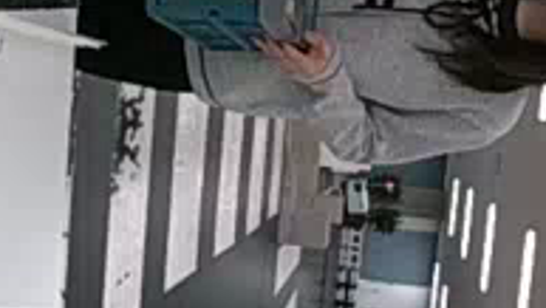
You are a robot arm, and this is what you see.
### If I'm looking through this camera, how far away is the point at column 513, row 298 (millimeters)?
The estimated depth of the point at column 513, row 298 from the camera is 6719mm.

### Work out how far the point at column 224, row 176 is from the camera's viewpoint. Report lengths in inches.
The estimated depth of the point at column 224, row 176 from the camera is 172.0in.

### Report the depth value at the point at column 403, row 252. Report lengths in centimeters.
The point at column 403, row 252 appears at a camera distance of 1338.6cm.

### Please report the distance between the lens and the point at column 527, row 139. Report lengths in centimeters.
The point at column 527, row 139 sits 691.8cm from the camera.

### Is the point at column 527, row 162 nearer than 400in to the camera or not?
Yep.

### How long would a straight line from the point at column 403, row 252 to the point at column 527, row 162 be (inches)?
A straight line from the point at column 403, row 252 to the point at column 527, row 162 would be 271.4in long.

